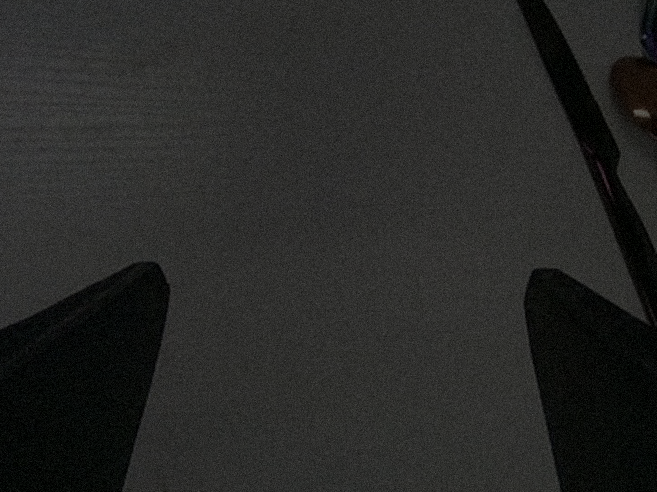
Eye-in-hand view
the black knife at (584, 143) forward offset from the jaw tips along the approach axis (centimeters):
17.4
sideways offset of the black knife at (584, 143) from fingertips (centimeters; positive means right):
+11.4
